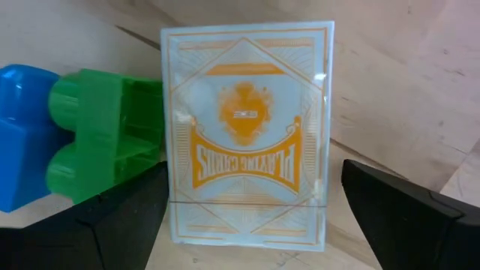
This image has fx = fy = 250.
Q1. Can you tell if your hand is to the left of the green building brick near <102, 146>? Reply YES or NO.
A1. NO

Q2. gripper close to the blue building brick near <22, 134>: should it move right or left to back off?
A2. right

